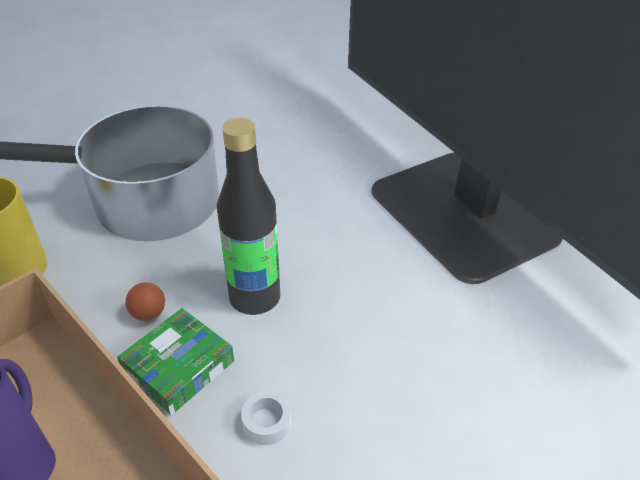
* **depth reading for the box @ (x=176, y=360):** 63.6 cm.
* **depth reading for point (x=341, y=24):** 125.9 cm.
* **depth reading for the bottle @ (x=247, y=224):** 62.1 cm.
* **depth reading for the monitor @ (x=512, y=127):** 69.9 cm.
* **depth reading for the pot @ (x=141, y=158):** 90.2 cm.
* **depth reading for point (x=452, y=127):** 79.2 cm.
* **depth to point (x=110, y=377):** 62.1 cm.
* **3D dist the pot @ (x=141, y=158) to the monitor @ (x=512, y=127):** 50.9 cm.
